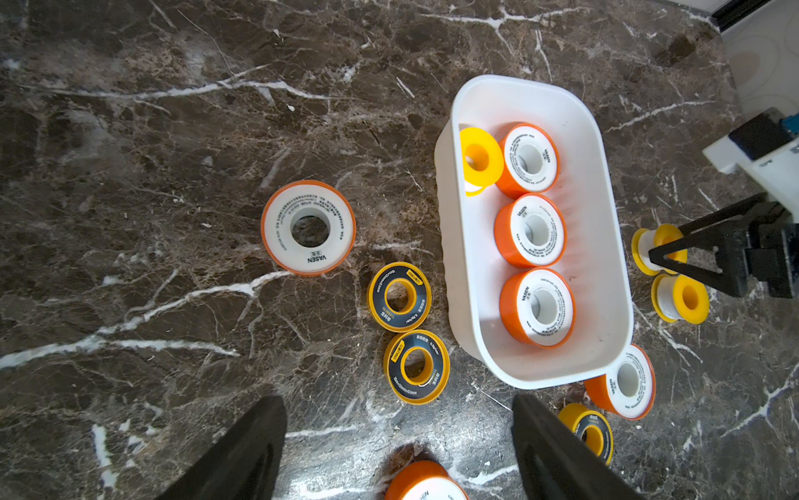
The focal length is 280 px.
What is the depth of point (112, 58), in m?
0.22
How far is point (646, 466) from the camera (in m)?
0.31
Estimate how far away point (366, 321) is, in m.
0.25
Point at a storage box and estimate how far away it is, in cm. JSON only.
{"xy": [596, 268], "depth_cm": 27.0}
